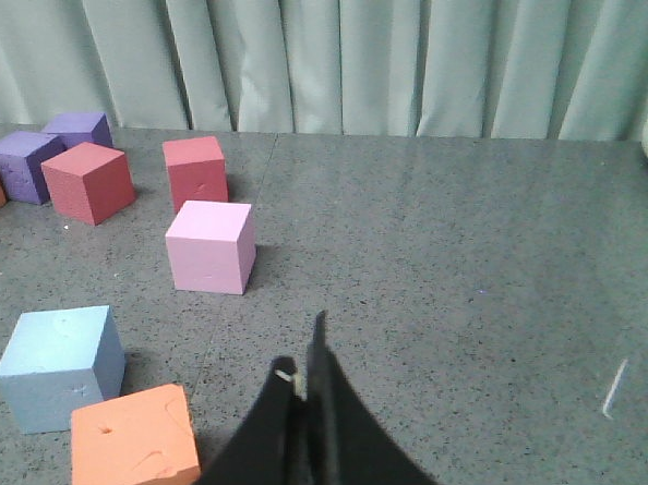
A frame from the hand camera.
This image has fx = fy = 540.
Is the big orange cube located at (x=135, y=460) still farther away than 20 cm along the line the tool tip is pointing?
no
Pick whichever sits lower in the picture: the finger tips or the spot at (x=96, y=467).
the spot at (x=96, y=467)
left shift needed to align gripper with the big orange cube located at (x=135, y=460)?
yes
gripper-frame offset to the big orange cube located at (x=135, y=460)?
left 8.8 cm, down 13.3 cm and forward 12.9 cm
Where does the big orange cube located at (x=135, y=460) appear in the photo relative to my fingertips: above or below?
below
